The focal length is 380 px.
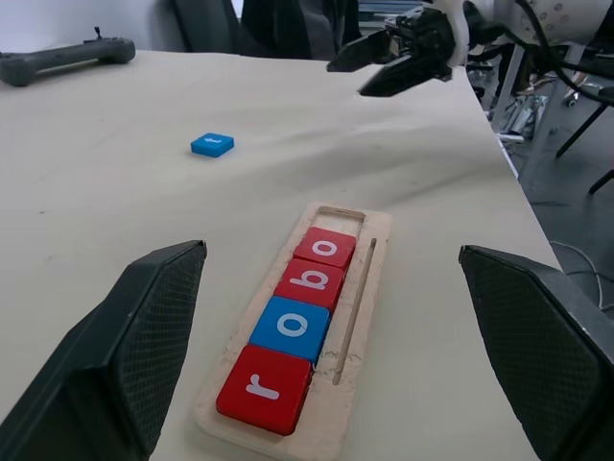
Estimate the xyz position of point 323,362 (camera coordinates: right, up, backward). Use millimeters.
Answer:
(6, -53, -156)

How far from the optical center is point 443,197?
28.9cm

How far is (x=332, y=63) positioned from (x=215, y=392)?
353mm

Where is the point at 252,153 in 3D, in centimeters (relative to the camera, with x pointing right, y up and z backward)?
(-5.2, 7.5, -35.3)

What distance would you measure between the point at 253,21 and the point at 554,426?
4.737ft

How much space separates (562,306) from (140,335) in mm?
72

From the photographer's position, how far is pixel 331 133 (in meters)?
0.382

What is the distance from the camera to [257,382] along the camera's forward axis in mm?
142

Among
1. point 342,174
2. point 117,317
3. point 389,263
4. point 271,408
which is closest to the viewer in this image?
point 117,317

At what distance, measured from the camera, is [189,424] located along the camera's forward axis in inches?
5.53

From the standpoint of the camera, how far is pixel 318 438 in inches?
5.08

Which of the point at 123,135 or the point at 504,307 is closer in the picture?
the point at 504,307

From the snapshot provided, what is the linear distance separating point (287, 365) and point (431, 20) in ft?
0.979

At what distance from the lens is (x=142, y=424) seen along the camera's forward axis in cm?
6.4

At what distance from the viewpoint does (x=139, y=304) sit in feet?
0.211

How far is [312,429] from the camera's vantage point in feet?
0.431

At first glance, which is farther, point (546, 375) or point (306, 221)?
point (306, 221)

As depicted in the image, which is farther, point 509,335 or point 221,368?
point 221,368

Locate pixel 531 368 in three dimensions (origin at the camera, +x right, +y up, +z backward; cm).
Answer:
(4.2, -2.5, -7.0)

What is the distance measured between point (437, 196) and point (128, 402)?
27.0 cm

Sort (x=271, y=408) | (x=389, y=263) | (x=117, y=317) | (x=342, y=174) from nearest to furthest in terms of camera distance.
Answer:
(x=117, y=317)
(x=271, y=408)
(x=389, y=263)
(x=342, y=174)

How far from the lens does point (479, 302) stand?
9.3 centimetres

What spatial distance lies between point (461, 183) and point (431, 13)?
0.143 metres
